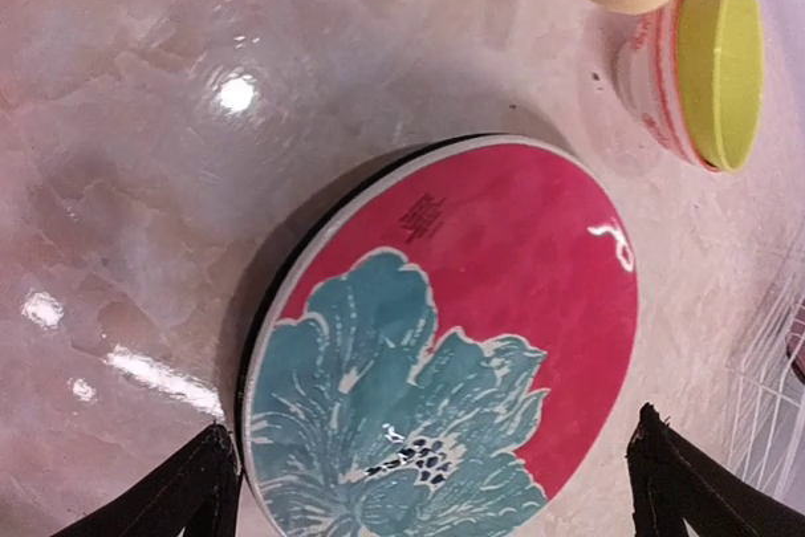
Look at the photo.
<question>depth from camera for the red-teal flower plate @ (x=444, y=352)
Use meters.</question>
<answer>0.194 meters</answer>
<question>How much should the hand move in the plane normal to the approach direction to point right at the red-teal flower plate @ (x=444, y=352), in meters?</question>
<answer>0.007 meters right and 0.048 meters down</answer>
